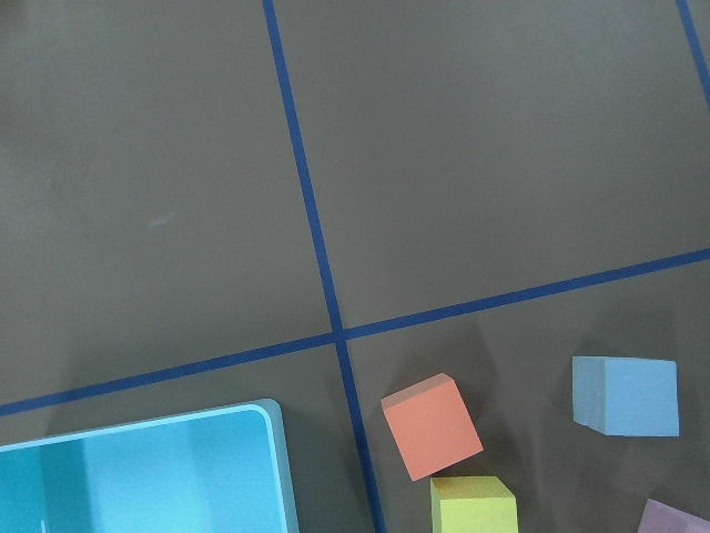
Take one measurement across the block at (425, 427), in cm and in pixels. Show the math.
Actual size ≈ 6.0 cm
Edges: (396, 440), (466, 410)
Apparent size = √((466 - 396)² + (440 - 410)²) = 76 px
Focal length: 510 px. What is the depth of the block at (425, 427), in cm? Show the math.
Distance from the camera = focal length · actual size / apparent size = 510 · 6.0 / 76 = 40.3 cm
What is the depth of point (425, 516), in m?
0.461
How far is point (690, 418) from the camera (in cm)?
46.9
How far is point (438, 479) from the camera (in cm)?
45.7
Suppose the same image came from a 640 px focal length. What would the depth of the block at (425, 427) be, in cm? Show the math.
Distance from the camera = focal length · actual size / apparent size = 640 · 6.0 / 76 = 50.5 cm
